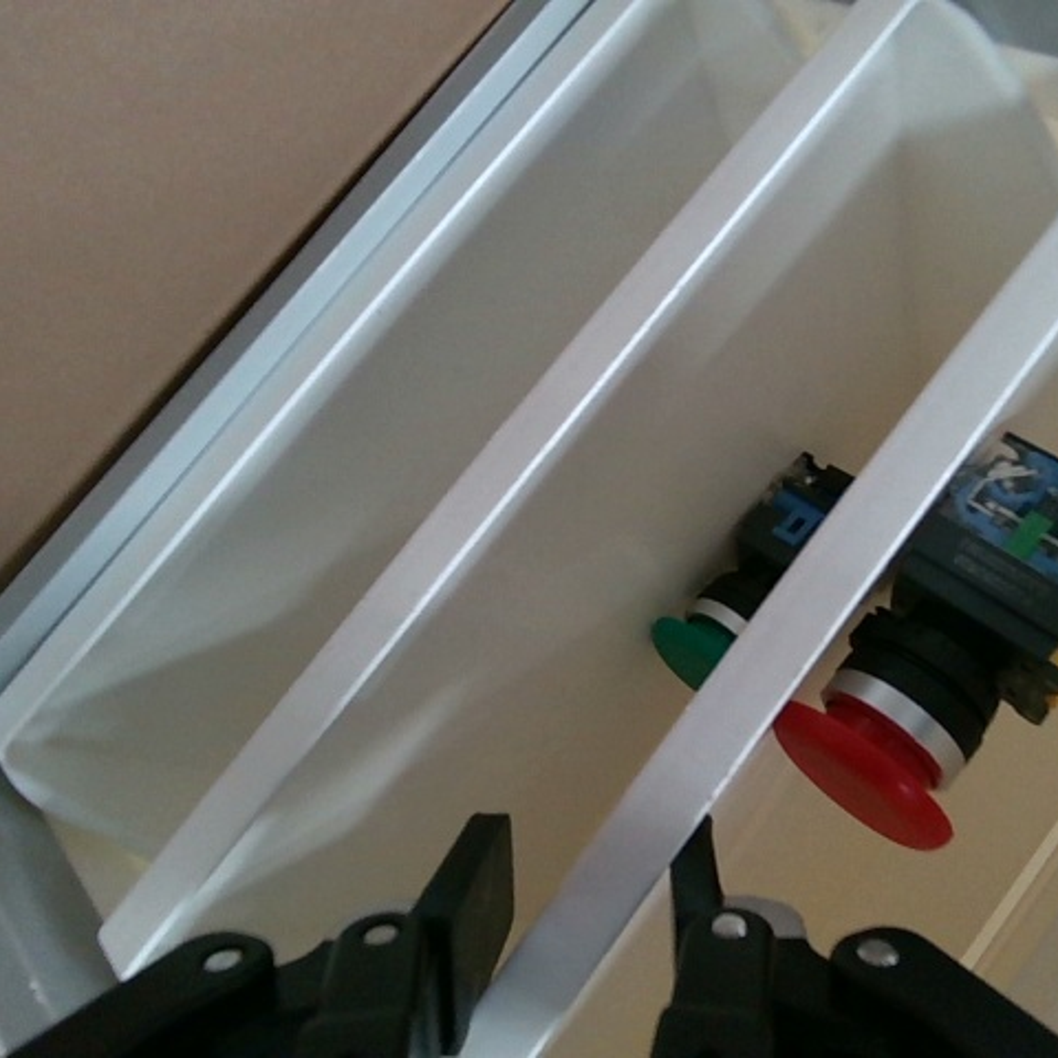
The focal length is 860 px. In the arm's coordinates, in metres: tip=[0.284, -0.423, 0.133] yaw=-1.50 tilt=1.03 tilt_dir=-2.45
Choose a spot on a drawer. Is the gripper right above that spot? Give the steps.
Drawer: at (810, 662)
Where the gripper would land: (444, 714)
Offset right in the image ≈ 0.038 m
Offset up in the image ≈ 0.045 m
Image right, in the arm's axes = (cos(yaw), sin(yaw)) = (cos(-1.50), sin(-1.50)) = (0.071, -0.997)
Image up, in the arm's axes = (-sin(yaw), cos(yaw)) = (0.997, 0.071)
Move = offset right * image right + offset up * image up = 0.038 * (0.071, -0.997) + 0.045 * (0.997, 0.071) = (0.048, -0.035) m
Goal = tip + move = (0.284, -0.423) + (0.048, -0.035) = (0.332, -0.458) m
Distance to move = sqrt(0.048^2 + (-0.035)^2) = 0.059 m
Lined up (within 0.02 m)? 0.059 >= 0.02, so no
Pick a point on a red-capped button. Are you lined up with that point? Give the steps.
Red-capped button: at (931, 684)
Where the gripper would land: (444, 714)
Offset right in the image ≈ 0.065 m
Offset up in the image ≈ 0.022 m
Image right, in the arm's axes = (cos(yaw), sin(yaw)) = (cos(-1.50), sin(-1.50)) = (0.071, -0.997)
Image up, in the arm's axes = (-sin(yaw), cos(yaw)) = (0.997, 0.071)
Move = offset right * image right + offset up * image up = 0.065 * (0.071, -0.997) + 0.022 * (0.997, 0.071) = (0.027, -0.063) m
Goal = tip + move = (0.284, -0.423) + (0.027, -0.063) = (0.311, -0.486) m
Distance to move = sqrt(0.027^2 + (-0.063)^2) = 0.069 m
Lined up (within 0.02 m)? 0.069 >= 0.02, so no
